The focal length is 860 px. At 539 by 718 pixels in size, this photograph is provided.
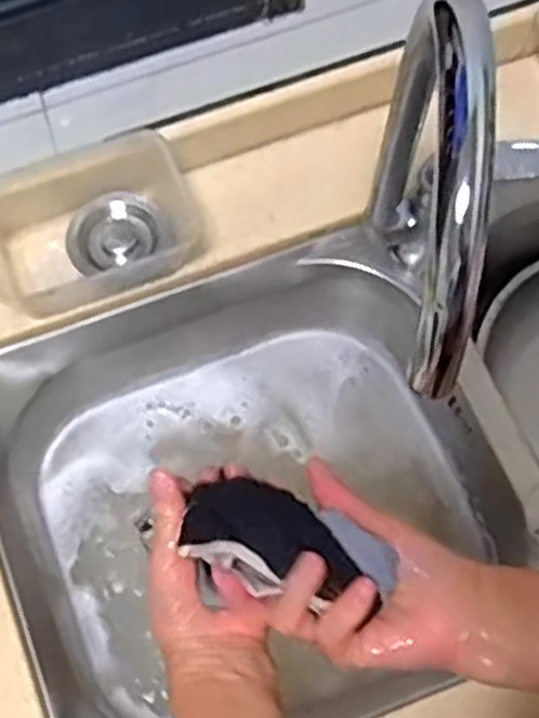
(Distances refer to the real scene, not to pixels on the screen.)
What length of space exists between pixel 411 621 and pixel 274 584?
0.074 m

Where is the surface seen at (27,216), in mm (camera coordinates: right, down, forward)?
(-199, -116, 705)

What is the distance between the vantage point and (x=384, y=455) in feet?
2.544

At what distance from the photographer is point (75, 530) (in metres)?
0.729

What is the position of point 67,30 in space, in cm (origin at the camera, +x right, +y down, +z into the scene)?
(-13.7, -22.0, 59.5)

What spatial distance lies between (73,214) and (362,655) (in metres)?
0.430

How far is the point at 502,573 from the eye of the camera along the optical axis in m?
0.446

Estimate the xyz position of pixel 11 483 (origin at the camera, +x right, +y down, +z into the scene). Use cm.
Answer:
(-20.7, 10.0, 66.7)

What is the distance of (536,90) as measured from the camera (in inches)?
30.75

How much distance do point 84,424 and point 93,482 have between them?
53 millimetres

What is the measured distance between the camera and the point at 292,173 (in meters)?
0.745

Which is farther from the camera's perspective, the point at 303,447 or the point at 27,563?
the point at 303,447

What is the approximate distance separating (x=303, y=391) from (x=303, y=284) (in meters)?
0.104

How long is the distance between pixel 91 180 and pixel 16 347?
14.9cm

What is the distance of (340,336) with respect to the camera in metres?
0.808

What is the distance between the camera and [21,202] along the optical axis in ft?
2.271

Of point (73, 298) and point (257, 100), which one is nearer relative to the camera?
point (73, 298)

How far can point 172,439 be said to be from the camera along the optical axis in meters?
0.775

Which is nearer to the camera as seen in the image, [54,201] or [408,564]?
[408,564]

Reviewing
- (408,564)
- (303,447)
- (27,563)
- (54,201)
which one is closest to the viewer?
(408,564)

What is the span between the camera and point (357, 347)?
81.2 cm

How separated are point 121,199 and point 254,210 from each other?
0.110 metres

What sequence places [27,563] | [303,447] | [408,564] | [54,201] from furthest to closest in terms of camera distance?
[303,447] > [54,201] > [27,563] > [408,564]
